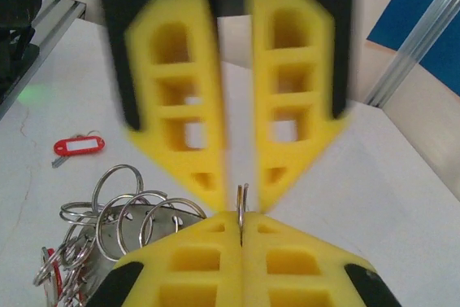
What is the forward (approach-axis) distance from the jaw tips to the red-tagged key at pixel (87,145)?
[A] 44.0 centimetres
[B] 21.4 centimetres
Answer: [B]
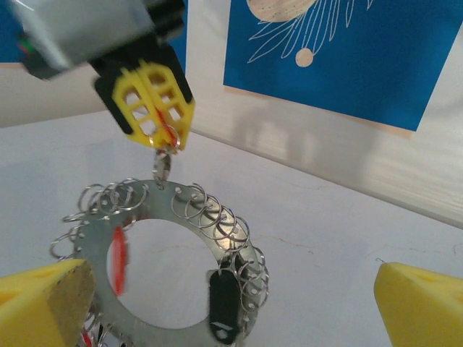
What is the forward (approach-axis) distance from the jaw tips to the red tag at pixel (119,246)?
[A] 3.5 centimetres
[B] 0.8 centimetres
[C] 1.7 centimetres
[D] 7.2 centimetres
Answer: [D]
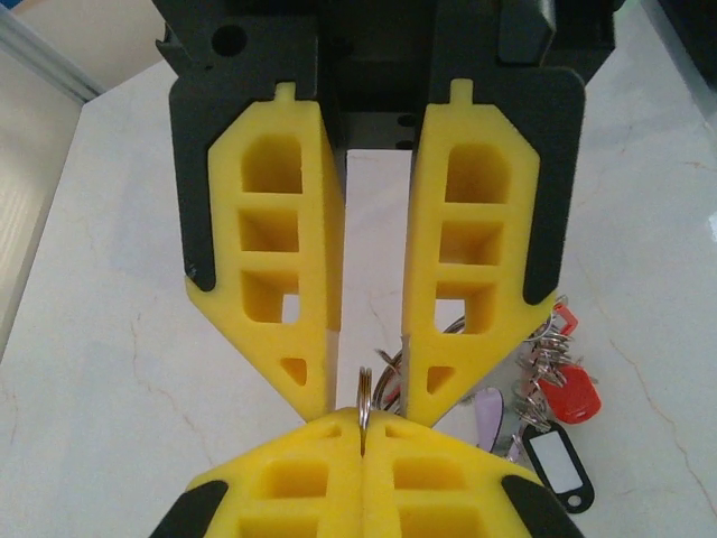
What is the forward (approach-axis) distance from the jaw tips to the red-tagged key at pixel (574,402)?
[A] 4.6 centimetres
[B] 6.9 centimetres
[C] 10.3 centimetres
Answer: [C]
